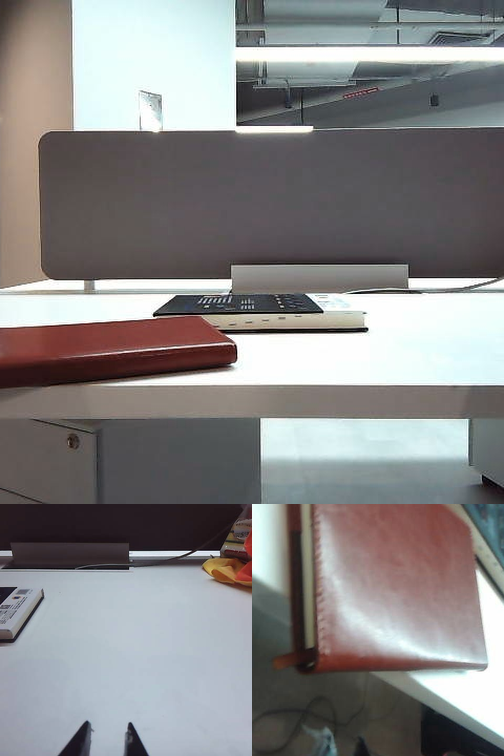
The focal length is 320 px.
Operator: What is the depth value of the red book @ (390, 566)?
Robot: It's 200 mm away.
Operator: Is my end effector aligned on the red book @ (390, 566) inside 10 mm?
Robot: No.
